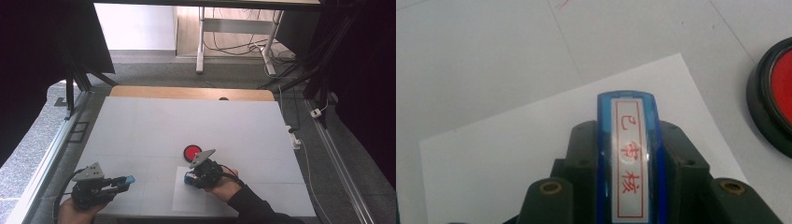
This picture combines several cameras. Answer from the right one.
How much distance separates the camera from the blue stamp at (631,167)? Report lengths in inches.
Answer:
3 inches
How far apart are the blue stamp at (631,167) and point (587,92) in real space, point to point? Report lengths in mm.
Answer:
76 millimeters
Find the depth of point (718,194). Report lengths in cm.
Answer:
6 centimeters
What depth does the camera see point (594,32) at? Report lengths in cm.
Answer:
17 centimeters
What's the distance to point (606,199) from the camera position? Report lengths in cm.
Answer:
8 centimeters
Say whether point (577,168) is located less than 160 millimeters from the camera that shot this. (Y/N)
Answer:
Y
